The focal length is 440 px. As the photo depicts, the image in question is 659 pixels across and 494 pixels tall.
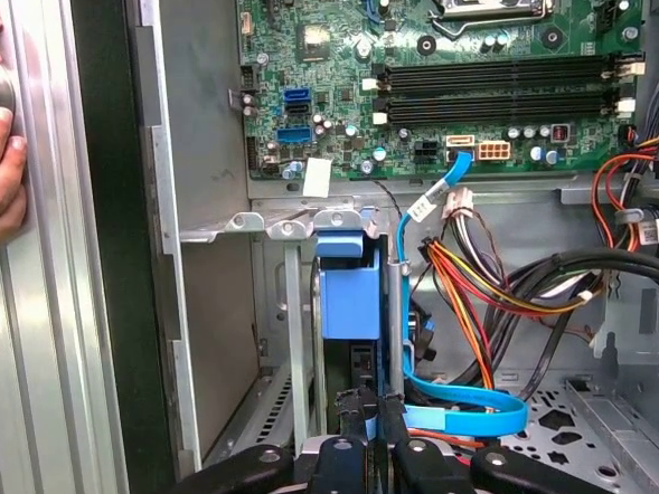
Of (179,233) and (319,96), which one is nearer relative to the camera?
(179,233)

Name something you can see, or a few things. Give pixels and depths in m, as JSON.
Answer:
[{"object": "grey drive cage", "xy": [218, 306], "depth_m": 0.261}, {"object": "disk", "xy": [348, 296], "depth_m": 0.164}]

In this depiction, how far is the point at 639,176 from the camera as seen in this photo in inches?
10.15

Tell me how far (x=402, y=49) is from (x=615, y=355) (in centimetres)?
22.5

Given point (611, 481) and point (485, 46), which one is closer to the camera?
point (611, 481)

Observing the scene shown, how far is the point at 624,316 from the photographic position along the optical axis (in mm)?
246

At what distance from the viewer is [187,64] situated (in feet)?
0.74

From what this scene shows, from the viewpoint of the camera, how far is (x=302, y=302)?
17.4 centimetres

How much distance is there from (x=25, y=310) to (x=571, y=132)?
432 millimetres

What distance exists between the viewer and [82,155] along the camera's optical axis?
339mm

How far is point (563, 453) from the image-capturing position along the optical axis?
0.24 metres

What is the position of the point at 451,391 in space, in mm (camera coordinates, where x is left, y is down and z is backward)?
(-58, 69, -211)

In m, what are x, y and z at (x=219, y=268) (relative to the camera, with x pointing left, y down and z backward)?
(0.065, 0.013, -0.265)

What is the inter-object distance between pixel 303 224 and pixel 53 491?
394mm

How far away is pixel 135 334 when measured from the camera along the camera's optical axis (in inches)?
6.25

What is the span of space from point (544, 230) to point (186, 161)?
0.763 ft

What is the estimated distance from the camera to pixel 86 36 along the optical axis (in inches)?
5.64

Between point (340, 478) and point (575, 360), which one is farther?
point (575, 360)
